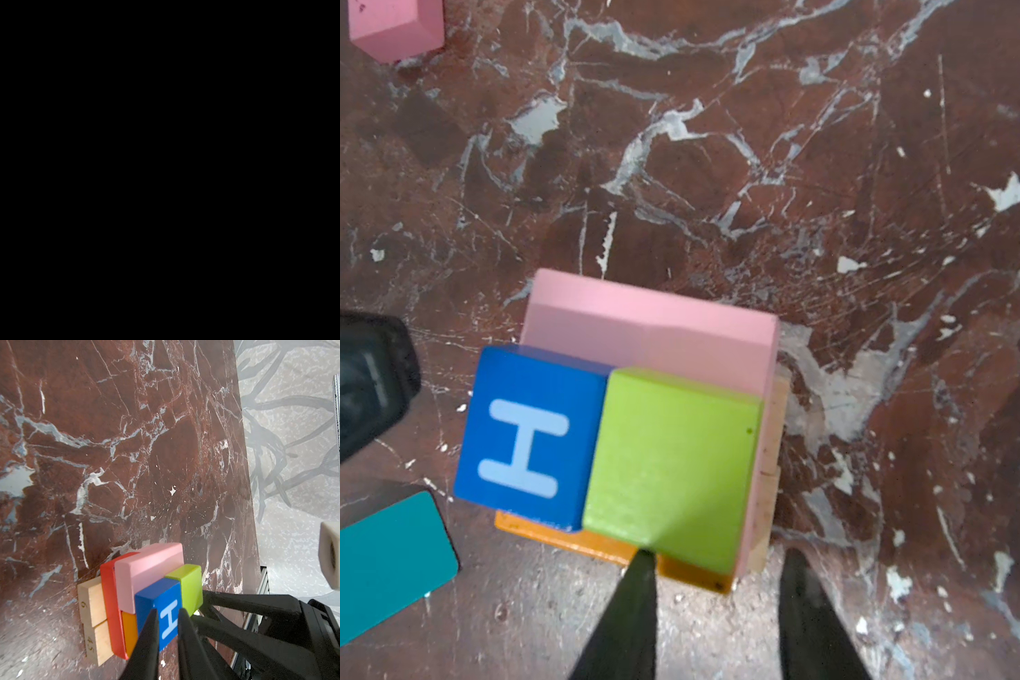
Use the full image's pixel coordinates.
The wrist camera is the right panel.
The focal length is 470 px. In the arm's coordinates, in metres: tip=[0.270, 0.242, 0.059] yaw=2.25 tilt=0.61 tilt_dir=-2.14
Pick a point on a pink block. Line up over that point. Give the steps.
Pink block: pixel (655, 322)
Going straight down, the gripper lands at: (708, 569)
Gap right in the image ≈ -0.014 m
Gap up in the image ≈ 0.047 m
Image right, in the arm's axes = (cos(yaw), sin(yaw)) = (cos(2.25), sin(2.25)) = (-0.628, 0.778)
Image up, in the arm's axes = (-sin(yaw), cos(yaw)) = (-0.778, -0.628)
Move = gap right × image right + gap up × image up = -0.014 × (-0.628, 0.778) + 0.047 × (-0.778, -0.628) = (-0.028, -0.040) m
Goal = tip + move = (0.270, 0.242) + (-0.028, -0.040) = (0.242, 0.202) m
Distance to move = √((-0.028)² + (-0.040)²) = 0.049 m
Lined up to begin with (within 0.02 m)? 0.049 ≥ 0.02, so no
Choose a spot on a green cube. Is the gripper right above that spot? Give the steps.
Green cube: pixel (672, 458)
Going straight down, the gripper lands at: (708, 569)
Gap right in the image ≈ -0.004 m
Gap up in the image ≈ 0.022 m
Image right, in the arm's axes = (cos(yaw), sin(yaw)) = (cos(2.25), sin(2.25)) = (-0.628, 0.778)
Image up, in the arm's axes = (-sin(yaw), cos(yaw)) = (-0.778, -0.628)
Move = gap right × image right + gap up × image up = -0.004 × (-0.628, 0.778) + 0.022 × (-0.778, -0.628) = (-0.015, -0.017) m
Goal = tip + move = (0.270, 0.242) + (-0.015, -0.017) = (0.255, 0.225) m
Distance to move = √((-0.015)² + (-0.017)²) = 0.023 m
Lined up (within 0.02 m)? 0.023 ≥ 0.02, so no
